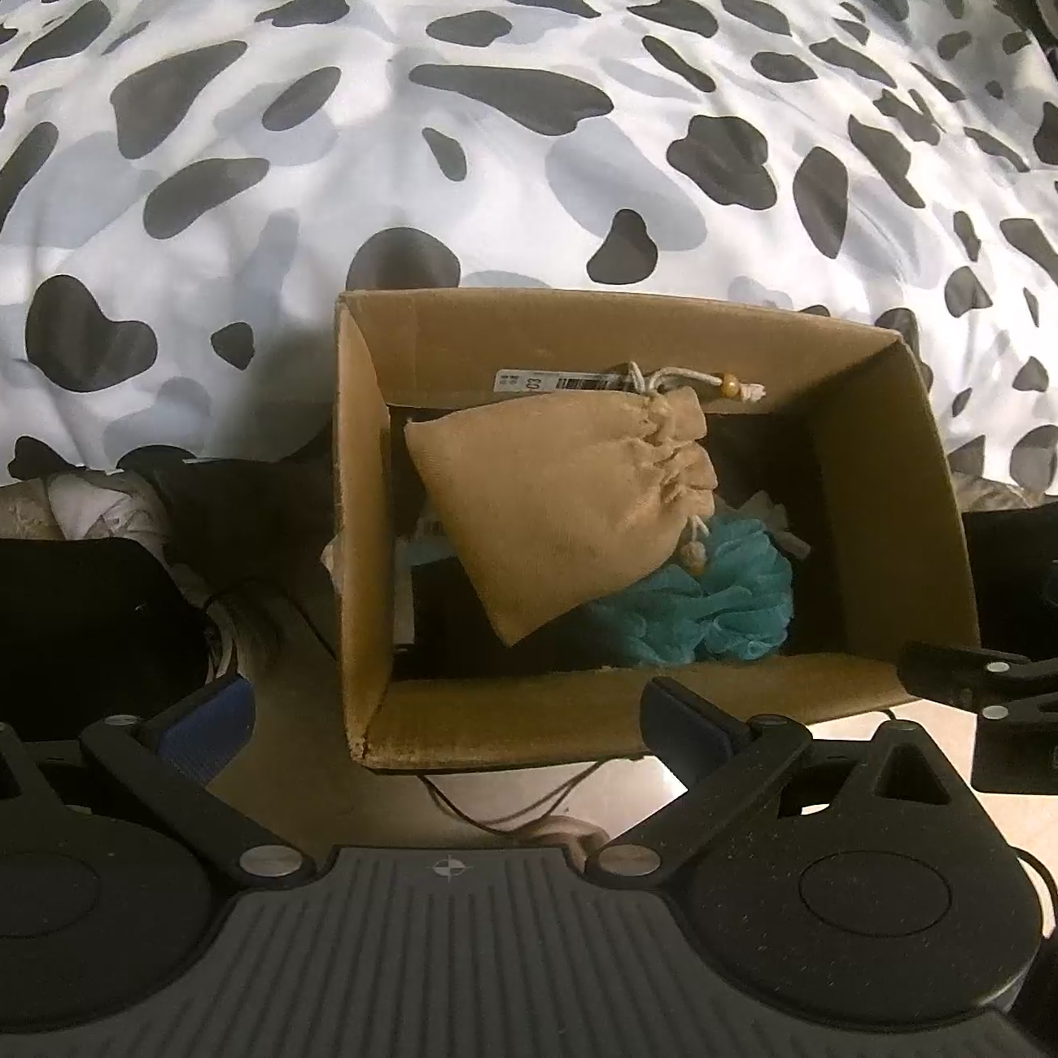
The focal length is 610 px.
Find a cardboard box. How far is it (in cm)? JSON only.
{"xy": [428, 351], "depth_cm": 23.6}
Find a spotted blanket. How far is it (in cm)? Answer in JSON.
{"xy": [85, 229], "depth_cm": 21.9}
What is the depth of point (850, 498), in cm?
26.2
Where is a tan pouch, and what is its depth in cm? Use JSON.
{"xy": [559, 497], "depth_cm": 23.6}
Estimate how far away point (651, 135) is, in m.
0.25
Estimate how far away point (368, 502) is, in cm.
21.9
